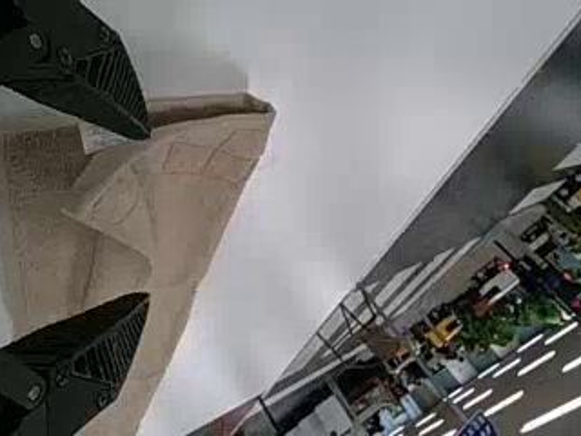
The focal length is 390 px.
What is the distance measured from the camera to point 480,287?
8954mm

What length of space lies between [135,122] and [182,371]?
551mm

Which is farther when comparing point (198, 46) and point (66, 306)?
point (66, 306)

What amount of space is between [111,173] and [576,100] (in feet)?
15.643

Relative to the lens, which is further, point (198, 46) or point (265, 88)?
point (265, 88)

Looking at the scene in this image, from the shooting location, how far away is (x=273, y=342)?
79.6 centimetres

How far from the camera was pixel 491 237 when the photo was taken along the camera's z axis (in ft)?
21.339

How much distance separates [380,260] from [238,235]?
375.9 centimetres

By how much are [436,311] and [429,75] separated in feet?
33.938

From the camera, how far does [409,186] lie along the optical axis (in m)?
0.587

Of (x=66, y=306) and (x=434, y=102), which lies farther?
(x=434, y=102)

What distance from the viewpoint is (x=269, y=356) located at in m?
0.854

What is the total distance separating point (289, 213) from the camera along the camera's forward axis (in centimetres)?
45.4

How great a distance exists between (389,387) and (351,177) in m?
9.719

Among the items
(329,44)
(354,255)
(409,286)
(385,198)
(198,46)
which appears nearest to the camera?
(198,46)

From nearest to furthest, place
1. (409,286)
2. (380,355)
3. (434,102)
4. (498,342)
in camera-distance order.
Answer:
(434,102), (380,355), (409,286), (498,342)

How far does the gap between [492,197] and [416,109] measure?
5.001m

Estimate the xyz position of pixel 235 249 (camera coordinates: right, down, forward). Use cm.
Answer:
(-6.3, 3.6, 44.8)

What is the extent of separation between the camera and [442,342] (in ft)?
30.985

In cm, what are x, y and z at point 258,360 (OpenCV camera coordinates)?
(-6.7, 30.1, 83.1)

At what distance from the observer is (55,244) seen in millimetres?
276

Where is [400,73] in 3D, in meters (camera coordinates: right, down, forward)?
(0.105, -0.138, 0.371)

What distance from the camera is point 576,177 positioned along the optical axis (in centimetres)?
749.8
